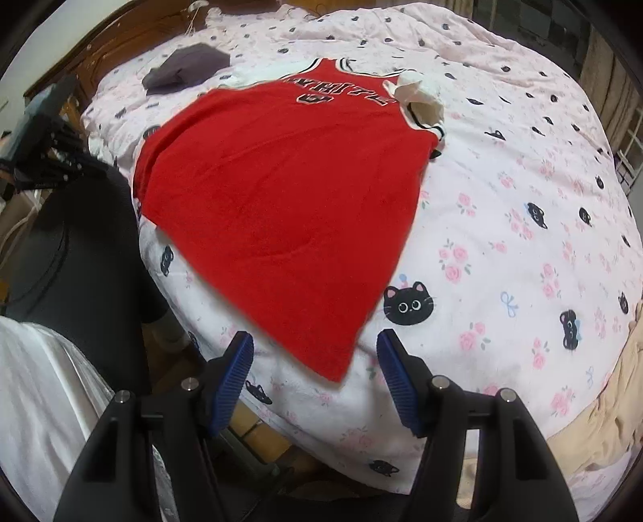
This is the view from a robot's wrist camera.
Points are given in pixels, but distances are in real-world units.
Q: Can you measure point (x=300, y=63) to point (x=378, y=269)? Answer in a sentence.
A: The real-world distance between point (x=300, y=63) and point (x=378, y=269) is approximately 52.1cm.
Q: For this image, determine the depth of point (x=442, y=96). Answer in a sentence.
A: The camera is separated from point (x=442, y=96) by 28.8cm.
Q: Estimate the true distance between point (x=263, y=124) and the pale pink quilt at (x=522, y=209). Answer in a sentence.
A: The vector from point (x=263, y=124) to the pale pink quilt at (x=522, y=209) has a length of 27.3cm.
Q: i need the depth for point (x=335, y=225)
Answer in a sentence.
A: The distance between the lens and point (x=335, y=225) is 16.4cm.
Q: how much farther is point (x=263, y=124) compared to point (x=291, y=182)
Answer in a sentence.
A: From the camera, point (x=263, y=124) is more distant than point (x=291, y=182) by 3.9cm.
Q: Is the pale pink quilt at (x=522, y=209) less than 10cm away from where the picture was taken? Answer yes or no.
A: No.
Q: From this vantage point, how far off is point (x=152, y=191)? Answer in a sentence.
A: From the lens, point (x=152, y=191) is about 21.5cm away.
